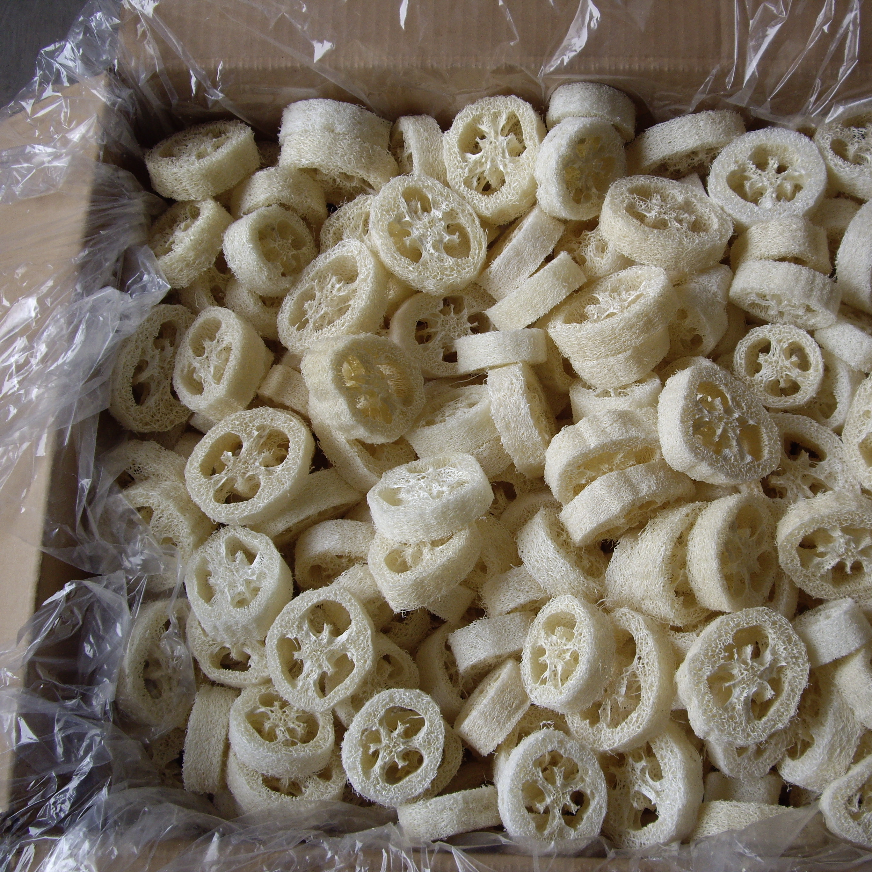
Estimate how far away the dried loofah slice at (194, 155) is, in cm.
77.5
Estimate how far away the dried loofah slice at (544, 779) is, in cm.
64.5
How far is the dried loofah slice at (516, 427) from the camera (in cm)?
73.5
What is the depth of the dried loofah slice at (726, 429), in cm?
69.4
